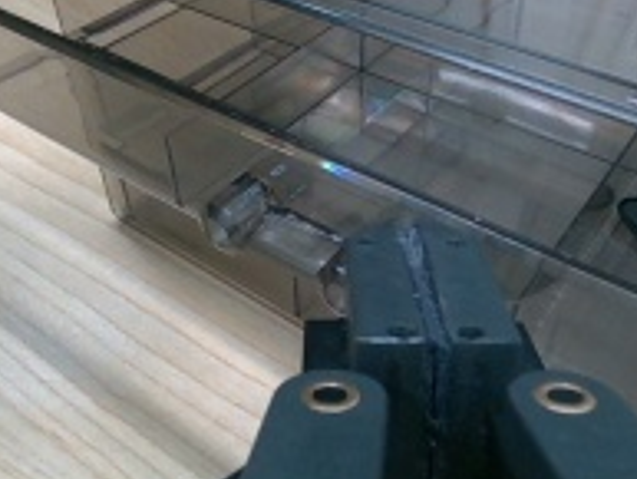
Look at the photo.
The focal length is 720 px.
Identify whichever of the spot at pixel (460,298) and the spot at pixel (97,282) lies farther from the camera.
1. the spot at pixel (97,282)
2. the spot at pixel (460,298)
1. the spot at pixel (97,282)
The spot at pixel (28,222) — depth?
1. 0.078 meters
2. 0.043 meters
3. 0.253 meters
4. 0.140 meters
3. 0.253 meters
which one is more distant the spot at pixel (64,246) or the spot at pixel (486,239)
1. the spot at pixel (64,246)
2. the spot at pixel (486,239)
1. the spot at pixel (64,246)
